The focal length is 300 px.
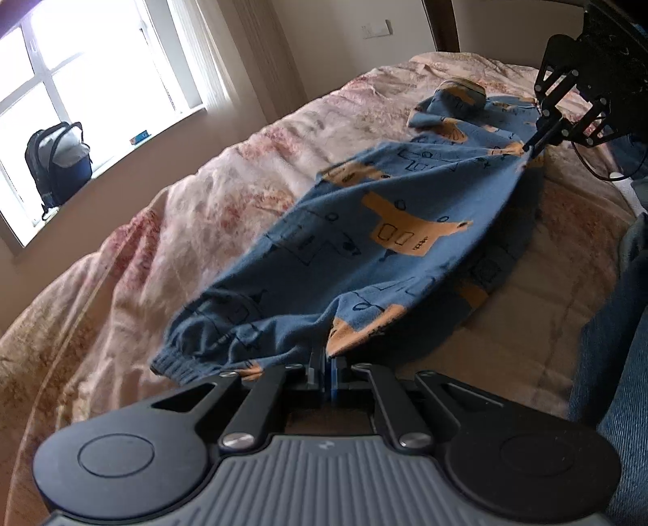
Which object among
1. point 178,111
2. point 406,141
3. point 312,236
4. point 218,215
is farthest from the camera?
point 178,111

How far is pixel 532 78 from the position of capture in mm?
558

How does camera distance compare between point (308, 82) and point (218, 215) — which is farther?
point (308, 82)

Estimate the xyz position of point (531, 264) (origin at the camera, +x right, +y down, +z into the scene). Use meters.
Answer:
(0.154, -0.011, 0.189)

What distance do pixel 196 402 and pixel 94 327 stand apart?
257 mm

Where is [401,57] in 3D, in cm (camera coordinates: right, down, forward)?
(36.4, -109.2, 115.2)

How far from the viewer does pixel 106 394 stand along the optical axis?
0.18m

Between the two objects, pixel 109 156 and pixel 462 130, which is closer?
pixel 462 130

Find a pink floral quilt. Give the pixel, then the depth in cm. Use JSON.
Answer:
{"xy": [203, 194], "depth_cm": 36.3}

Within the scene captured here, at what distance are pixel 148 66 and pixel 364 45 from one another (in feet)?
5.13

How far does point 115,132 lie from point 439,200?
7.329 feet

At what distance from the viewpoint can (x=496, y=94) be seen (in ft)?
1.55

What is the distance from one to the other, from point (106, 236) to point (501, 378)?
5.341 feet

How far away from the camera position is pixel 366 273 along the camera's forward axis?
192mm

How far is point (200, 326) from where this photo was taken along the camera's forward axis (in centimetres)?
19.0

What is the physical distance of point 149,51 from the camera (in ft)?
4.69

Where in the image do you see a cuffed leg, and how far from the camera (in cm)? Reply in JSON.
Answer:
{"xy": [458, 99], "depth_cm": 37.2}

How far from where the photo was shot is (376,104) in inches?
19.49

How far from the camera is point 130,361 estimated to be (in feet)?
0.67

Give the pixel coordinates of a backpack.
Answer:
(57, 162)
